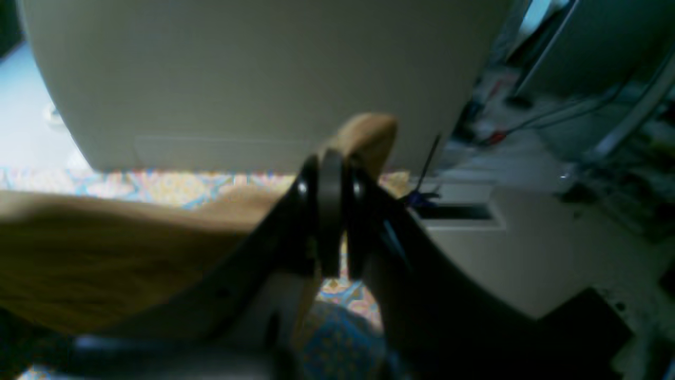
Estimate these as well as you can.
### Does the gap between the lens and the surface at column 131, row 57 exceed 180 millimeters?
yes

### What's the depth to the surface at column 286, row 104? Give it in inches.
Roughly 18.6 inches from the viewpoint.

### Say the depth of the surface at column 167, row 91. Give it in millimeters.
Depth: 442 millimeters.

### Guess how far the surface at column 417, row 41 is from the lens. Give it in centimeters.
Approximately 41.6 centimeters.

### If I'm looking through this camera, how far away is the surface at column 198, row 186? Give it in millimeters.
548 millimeters or so.

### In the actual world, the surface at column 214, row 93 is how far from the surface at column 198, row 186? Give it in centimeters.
That's roughly 18.9 centimeters.

